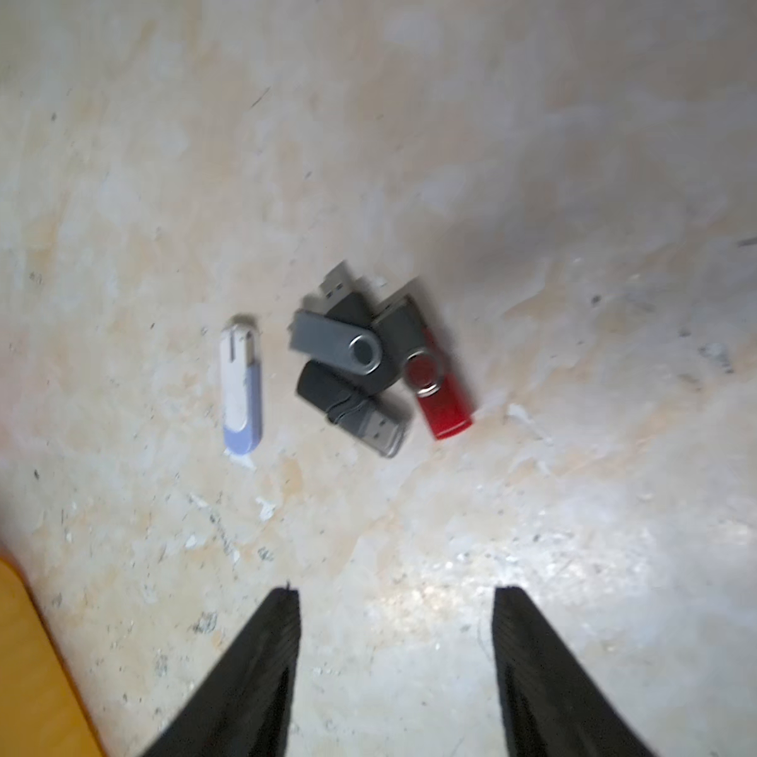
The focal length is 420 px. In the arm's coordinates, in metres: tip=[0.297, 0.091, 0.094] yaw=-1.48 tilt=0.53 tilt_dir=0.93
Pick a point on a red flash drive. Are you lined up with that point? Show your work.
Red flash drive: at (403, 332)
Going straight down, the gripper lands at: (461, 479)
Offset right in the image ≈ -0.022 m
Offset up in the image ≈ 0.056 m
Image right, in the arm's axes = (cos(yaw), sin(yaw)) = (cos(-1.48), sin(-1.48)) = (0.091, -0.996)
Image up, in the arm's axes = (-sin(yaw), cos(yaw)) = (0.996, 0.091)
Move = offset right × image right + offset up × image up = -0.022 × (0.091, -0.996) + 0.056 × (0.996, 0.091) = (0.054, 0.027) m
Target = tip + move = (0.297, 0.091) + (0.054, 0.027) = (0.351, 0.118) m
Length of the move = √(0.054² + 0.027²) = 0.060 m
Lined up (within 0.02 m)? 0.060 ≥ 0.02, so no
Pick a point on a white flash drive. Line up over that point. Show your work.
White flash drive: at (239, 337)
Going straight down, the gripper lands at: (461, 479)
Offset right in the image ≈ -0.104 m
Offset up in the image ≈ 0.053 m
Image right, in the arm's axes = (cos(yaw), sin(yaw)) = (cos(-1.48), sin(-1.48)) = (0.091, -0.996)
Image up, in the arm's axes = (-sin(yaw), cos(yaw)) = (0.996, 0.091)
Move = offset right × image right + offset up × image up = -0.104 × (0.091, -0.996) + 0.053 × (0.996, 0.091) = (0.043, 0.108) m
Target = tip + move = (0.297, 0.091) + (0.043, 0.108) = (0.340, 0.199) m
Length of the move = √(0.043² + 0.108²) = 0.116 m
Lined up to begin with (within 0.02 m)? 0.116 ≥ 0.02, so no
